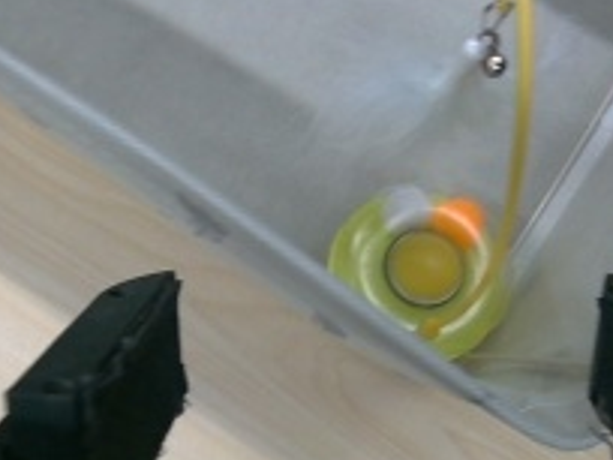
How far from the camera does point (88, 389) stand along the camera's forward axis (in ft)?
0.231

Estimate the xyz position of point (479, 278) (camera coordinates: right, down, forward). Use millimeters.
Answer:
(84, 23, 312)

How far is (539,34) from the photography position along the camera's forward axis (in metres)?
0.374

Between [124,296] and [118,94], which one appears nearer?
[124,296]

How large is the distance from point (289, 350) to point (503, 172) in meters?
0.154

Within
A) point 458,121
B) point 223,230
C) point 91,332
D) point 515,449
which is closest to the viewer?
point 91,332

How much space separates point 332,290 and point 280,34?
25.5 cm

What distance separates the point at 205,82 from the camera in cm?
37.9

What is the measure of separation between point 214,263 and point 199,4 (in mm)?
150

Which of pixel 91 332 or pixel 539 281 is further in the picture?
pixel 539 281

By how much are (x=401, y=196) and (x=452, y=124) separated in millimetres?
52

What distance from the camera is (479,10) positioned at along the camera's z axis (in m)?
0.378

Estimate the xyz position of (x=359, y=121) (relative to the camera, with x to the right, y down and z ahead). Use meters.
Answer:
(0.030, -0.060, 0.371)

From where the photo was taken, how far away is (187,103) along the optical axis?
0.377m

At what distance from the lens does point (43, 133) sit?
0.385 m

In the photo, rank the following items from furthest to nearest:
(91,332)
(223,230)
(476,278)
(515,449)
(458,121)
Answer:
(458,121) > (515,449) > (476,278) > (223,230) > (91,332)

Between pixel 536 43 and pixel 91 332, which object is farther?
pixel 536 43

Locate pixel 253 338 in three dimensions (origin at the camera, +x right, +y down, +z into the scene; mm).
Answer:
(-29, 60, 357)

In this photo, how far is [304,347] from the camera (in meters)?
0.355

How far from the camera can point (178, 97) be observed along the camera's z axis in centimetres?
37.8

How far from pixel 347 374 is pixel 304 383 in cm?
2.3

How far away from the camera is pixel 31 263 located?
372 millimetres

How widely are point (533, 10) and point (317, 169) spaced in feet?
0.505
